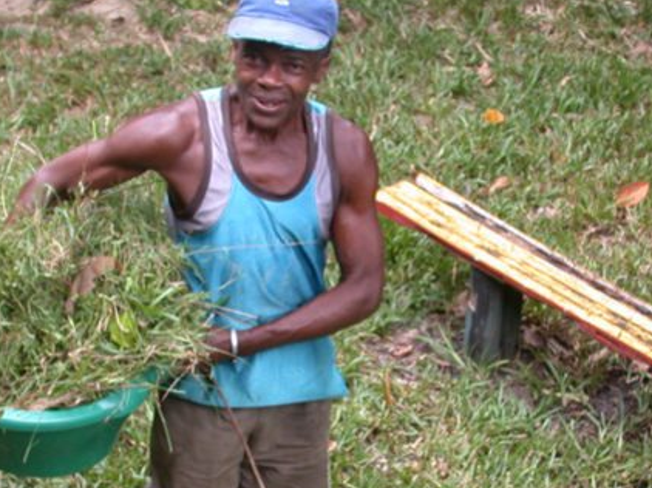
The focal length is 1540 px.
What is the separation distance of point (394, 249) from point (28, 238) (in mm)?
2343

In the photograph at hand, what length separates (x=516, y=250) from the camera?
15.7ft

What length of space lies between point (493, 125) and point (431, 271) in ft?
3.21

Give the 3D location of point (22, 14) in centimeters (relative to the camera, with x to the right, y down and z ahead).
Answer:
(-128, -97, 654)

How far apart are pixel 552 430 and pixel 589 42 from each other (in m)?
2.45

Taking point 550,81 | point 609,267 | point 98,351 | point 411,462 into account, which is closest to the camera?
point 98,351

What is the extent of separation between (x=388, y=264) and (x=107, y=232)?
2.16 metres

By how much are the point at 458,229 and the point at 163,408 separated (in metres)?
1.74

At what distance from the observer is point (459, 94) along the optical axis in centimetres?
624

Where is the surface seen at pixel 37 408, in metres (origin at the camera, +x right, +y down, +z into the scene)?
(-0.55, 0.31, 2.92)

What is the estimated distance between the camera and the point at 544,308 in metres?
5.15

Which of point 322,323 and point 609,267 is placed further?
point 609,267

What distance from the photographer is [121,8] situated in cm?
660

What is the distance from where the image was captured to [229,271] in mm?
3149

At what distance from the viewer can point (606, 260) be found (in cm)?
531

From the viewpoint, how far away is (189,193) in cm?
311

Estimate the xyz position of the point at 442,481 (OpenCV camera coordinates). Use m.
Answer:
(0.33, 0.68, 4.39)

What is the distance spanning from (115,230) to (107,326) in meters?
0.26

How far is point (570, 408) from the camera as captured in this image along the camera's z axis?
4.77 meters

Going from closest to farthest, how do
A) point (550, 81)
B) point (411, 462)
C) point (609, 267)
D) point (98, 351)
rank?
point (98, 351) → point (411, 462) → point (609, 267) → point (550, 81)

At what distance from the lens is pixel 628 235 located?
18.0ft

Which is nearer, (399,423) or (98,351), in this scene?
(98,351)

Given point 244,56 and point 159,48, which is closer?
point 244,56
